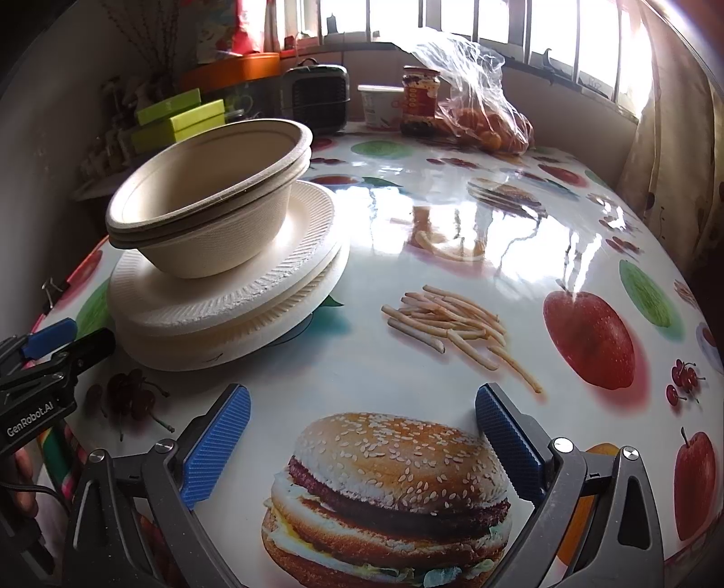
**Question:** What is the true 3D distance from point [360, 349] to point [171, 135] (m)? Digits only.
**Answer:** 0.610

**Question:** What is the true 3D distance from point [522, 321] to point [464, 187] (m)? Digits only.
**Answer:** 0.182

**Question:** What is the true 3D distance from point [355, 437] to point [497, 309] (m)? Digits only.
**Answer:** 0.107

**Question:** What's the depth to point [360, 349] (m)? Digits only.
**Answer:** 0.134

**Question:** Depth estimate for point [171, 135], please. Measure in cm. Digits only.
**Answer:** 39.7

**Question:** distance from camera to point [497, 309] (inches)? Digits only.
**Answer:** 5.9

